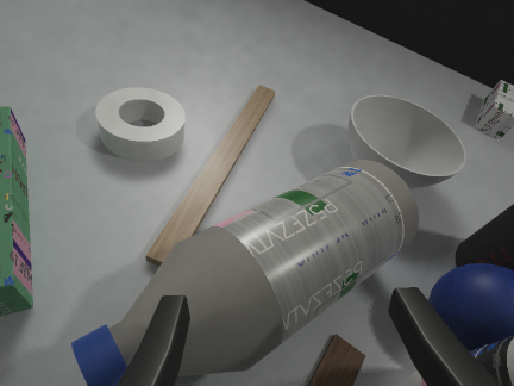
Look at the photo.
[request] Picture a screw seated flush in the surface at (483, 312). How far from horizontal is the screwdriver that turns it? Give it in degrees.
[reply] Roughly 40 deg.
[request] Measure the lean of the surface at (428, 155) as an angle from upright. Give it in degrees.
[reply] Roughly 35 deg.
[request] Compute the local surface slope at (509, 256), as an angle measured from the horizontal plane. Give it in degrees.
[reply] Roughly 90 deg.
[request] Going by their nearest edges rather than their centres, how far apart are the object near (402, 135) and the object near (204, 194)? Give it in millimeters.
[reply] Roughly 75 millimeters.
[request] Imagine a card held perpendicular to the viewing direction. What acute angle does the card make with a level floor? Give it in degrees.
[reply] Roughly 43 deg.
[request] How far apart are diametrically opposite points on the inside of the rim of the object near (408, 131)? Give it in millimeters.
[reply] Roughly 91 millimeters.
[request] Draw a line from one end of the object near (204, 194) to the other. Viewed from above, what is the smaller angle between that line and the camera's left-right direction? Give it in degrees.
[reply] Roughly 71 deg.
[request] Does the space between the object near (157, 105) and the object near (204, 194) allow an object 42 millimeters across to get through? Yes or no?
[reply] No.
